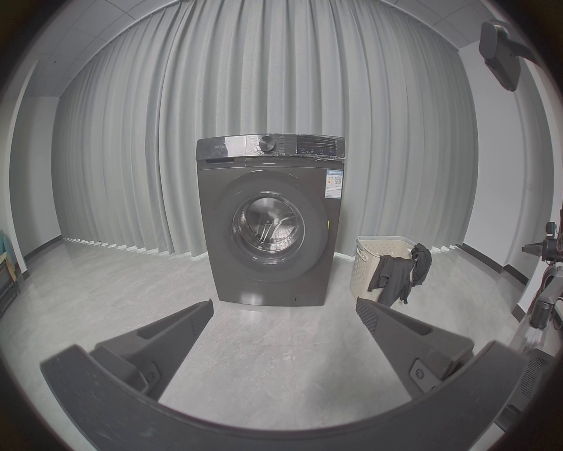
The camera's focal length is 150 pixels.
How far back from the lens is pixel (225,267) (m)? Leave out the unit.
0.693

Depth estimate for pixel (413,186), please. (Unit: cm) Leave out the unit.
107.0

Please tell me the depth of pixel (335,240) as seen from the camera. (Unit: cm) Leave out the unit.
63.3

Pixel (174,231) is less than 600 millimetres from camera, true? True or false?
false

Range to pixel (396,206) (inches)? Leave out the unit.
43.9

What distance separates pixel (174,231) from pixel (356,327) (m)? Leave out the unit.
1.471

